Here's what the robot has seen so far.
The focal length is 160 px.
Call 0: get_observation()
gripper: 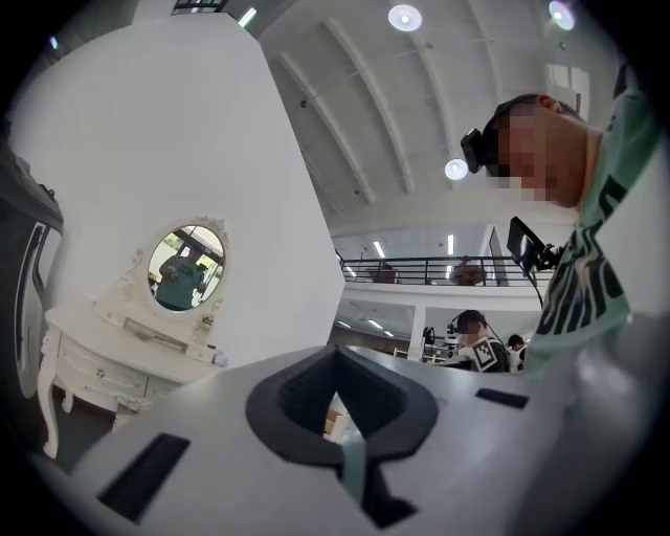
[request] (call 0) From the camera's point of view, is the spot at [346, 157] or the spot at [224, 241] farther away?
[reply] The spot at [346, 157]
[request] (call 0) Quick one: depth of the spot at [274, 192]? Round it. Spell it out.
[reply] One hundred thirty-one centimetres
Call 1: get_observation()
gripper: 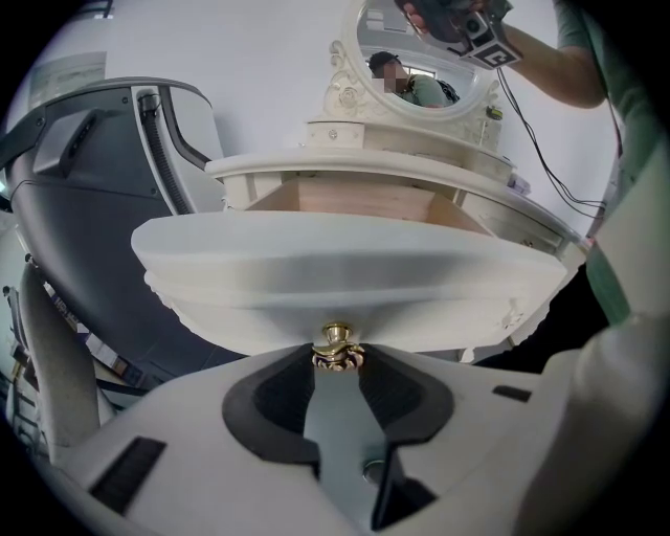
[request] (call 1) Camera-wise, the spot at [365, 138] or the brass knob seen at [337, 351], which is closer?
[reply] The brass knob seen at [337, 351]
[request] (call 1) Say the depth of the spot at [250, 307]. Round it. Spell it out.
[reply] Nine centimetres
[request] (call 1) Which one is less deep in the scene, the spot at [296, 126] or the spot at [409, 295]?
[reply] The spot at [409, 295]
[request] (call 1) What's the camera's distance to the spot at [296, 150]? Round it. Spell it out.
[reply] Twenty centimetres
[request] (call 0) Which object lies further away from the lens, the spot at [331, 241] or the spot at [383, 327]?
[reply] The spot at [383, 327]
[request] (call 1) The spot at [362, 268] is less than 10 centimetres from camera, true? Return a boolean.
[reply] True
